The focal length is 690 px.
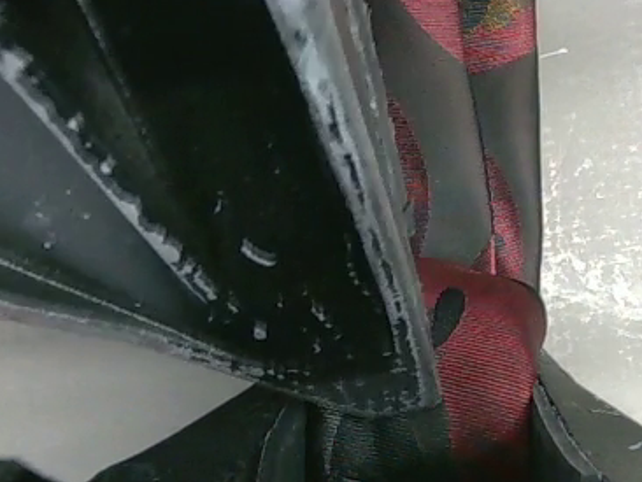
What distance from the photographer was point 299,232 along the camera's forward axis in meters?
0.08

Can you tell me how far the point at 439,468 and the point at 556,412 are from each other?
0.062ft

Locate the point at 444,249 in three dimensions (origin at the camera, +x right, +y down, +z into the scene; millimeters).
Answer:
(21, 2, 115)

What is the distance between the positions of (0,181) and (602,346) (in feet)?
0.40

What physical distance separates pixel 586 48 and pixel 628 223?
0.04 m

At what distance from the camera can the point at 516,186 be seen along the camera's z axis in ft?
0.40

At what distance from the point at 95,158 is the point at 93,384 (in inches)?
4.08

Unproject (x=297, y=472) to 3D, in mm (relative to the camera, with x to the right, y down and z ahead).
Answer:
(-3, 33, 98)

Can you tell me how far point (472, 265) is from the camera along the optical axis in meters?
0.11

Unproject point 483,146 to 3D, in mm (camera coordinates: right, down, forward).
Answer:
(29, -17, 121)

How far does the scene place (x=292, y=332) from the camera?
87 mm

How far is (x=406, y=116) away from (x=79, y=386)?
0.319 feet

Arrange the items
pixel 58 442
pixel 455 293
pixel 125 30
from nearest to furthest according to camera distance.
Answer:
pixel 125 30 < pixel 455 293 < pixel 58 442

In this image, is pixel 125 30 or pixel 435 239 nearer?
pixel 125 30

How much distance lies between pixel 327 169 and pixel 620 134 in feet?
0.31

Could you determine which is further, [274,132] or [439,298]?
[439,298]

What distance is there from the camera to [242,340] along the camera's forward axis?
87 millimetres

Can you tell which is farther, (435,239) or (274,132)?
(435,239)

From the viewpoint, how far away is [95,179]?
72 mm

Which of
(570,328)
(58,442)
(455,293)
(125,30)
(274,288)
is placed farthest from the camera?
(58,442)

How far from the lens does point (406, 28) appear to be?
4.60 inches

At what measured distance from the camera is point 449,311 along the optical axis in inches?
4.02

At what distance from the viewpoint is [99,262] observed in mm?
78
